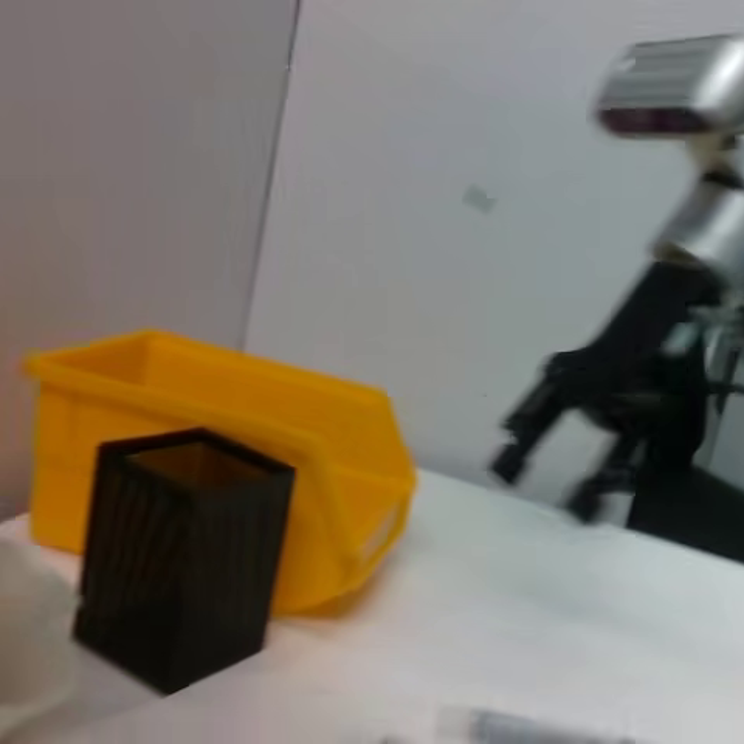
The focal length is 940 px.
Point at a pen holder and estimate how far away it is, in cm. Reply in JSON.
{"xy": [188, 504], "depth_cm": 44.7}
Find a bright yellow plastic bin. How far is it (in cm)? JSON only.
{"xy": [354, 535], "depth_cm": 54.8}
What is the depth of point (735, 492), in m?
2.127
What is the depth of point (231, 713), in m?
0.465
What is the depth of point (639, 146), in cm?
83.7
